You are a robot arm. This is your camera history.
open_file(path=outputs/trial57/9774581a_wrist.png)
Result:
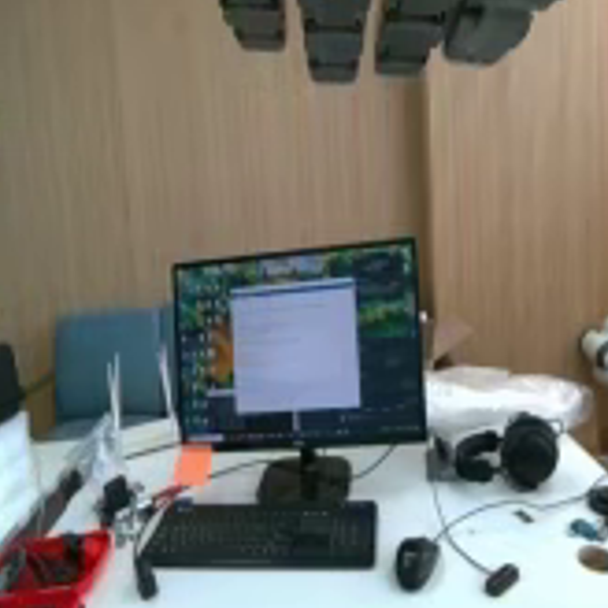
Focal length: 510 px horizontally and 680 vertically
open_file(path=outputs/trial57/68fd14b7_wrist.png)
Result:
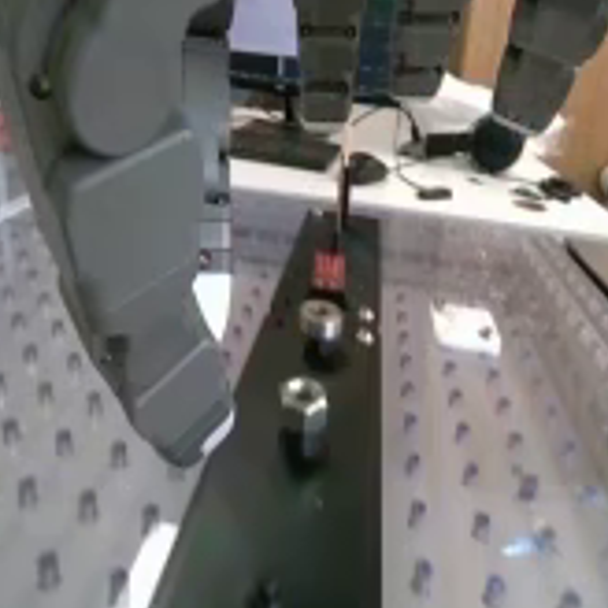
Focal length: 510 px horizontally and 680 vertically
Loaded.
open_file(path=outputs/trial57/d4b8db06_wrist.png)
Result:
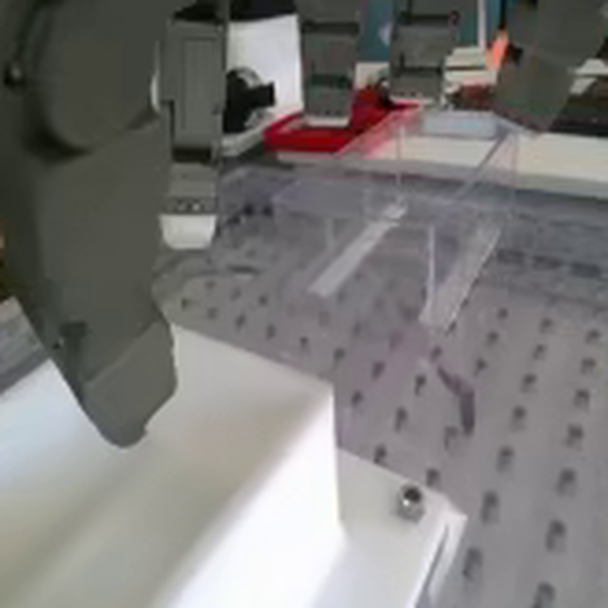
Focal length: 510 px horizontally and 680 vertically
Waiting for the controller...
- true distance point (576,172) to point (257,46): 0.74 m
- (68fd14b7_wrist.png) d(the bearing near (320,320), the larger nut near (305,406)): 0.07 m
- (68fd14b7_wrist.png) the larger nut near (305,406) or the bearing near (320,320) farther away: the bearing
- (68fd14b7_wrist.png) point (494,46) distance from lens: 2.43 m
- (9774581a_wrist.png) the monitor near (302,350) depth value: 1.09 m
